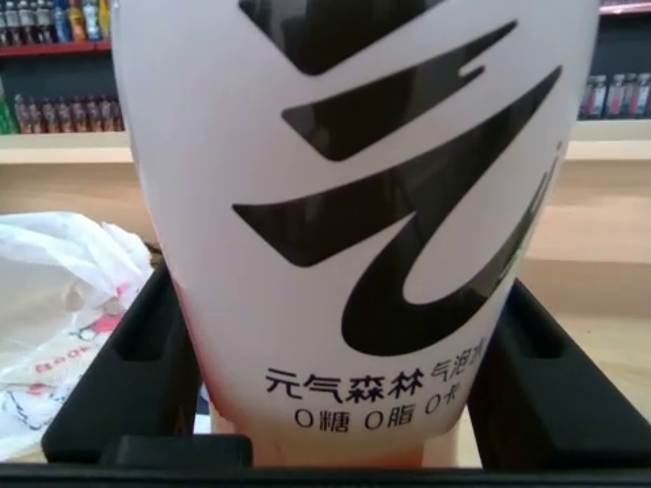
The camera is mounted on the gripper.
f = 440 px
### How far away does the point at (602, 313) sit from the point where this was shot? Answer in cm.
Roughly 47.5 cm.

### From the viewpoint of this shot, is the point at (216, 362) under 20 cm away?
yes

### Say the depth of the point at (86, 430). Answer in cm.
Its depth is about 6.3 cm.

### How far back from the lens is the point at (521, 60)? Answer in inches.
The point at (521, 60) sits about 2.0 in away.

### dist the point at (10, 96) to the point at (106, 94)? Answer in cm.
Roughly 46.1 cm.

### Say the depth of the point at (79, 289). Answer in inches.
Approximately 20.0 in.

